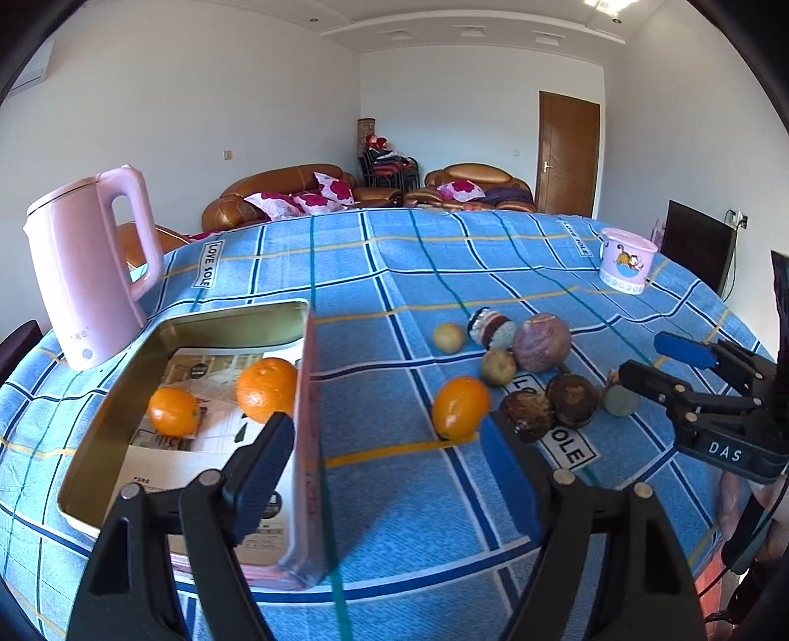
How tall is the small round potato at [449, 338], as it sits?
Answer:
approximately 0.018 m
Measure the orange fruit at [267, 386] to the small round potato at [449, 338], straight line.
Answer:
approximately 0.145 m
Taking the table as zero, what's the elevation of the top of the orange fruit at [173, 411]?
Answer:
approximately 0.032 m
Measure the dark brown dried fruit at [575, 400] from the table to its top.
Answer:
approximately 0.024 m
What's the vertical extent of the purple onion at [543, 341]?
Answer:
approximately 0.045 m
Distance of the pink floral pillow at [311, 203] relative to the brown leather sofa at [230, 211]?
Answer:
approximately 0.692 m
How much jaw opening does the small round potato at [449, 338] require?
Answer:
approximately 0.026 m
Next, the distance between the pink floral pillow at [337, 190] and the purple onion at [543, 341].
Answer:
approximately 3.074 m
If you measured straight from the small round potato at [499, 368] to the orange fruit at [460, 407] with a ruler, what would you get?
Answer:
approximately 0.056 m
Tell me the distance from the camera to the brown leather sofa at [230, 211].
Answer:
approximately 1.979 m
